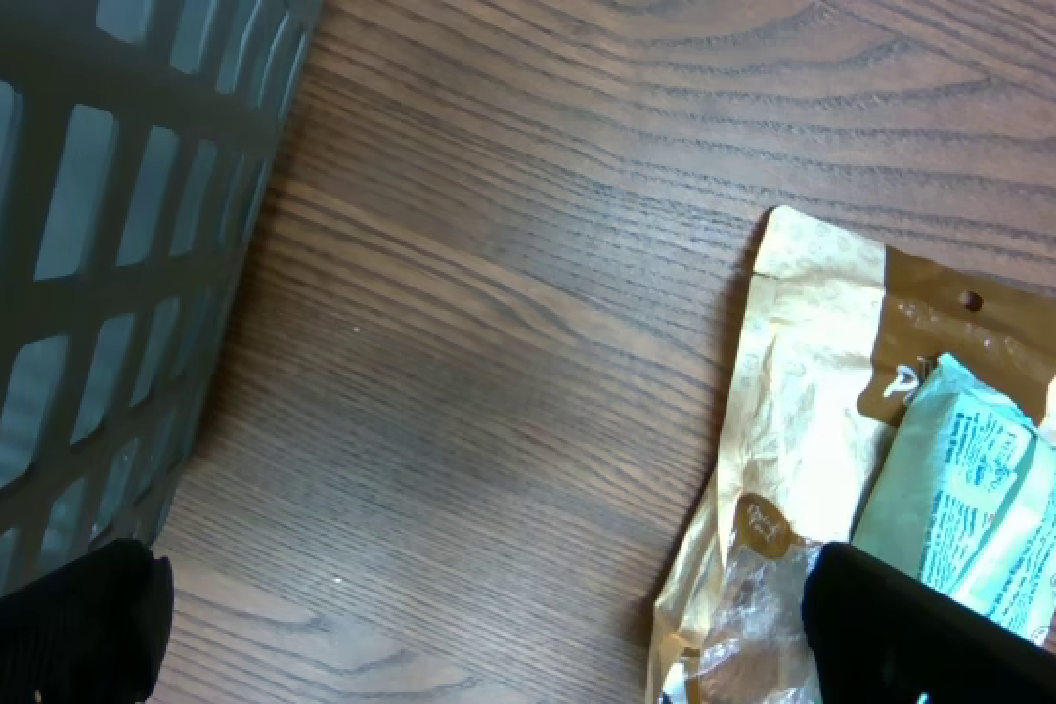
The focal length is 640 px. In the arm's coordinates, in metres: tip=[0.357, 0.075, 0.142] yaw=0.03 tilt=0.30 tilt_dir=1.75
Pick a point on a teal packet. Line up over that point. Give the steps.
Teal packet: at (974, 509)
Where the gripper would land: (481, 377)
Gap right in the image: about 0.154 m
Gap up in the image: about -0.029 m
Image right, in the arm's axes = (cos(yaw), sin(yaw)) = (cos(0.03), sin(0.03)) = (1.000, 0.030)
Image up, in the arm's axes = (-sin(yaw), cos(yaw)) = (-0.030, 1.000)
Move = gap right * image right + gap up * image up = 0.154 * (1.000, 0.030) + (-0.029) * (-0.030, 1.000) = (0.155, -0.024) m
Target = tip + move = (0.357, 0.075) + (0.155, -0.024) = (0.512, 0.051) m
Distance to move = sqrt(0.155^2 + (-0.024)^2) = 0.157 m
Lined up to begin with (within 0.02 m)? 0.157 >= 0.02, so no
